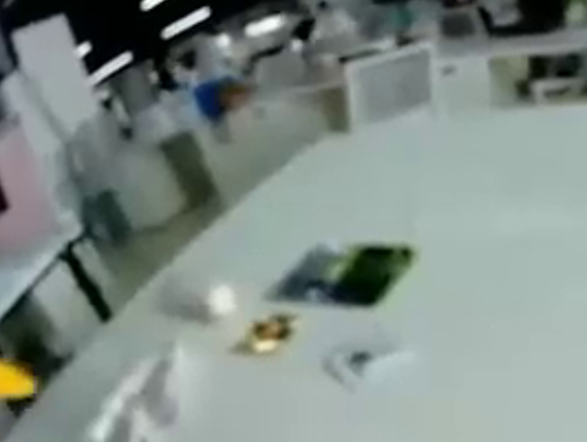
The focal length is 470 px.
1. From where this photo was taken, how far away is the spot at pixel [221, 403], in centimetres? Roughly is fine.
41 cm
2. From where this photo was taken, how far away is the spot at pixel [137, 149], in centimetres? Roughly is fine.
364 cm
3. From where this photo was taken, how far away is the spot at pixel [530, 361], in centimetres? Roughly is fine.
32 cm
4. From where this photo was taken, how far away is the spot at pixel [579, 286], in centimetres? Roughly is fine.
38 cm
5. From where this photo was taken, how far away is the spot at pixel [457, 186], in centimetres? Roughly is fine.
67 cm
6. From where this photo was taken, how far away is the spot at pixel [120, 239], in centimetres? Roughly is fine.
403 cm
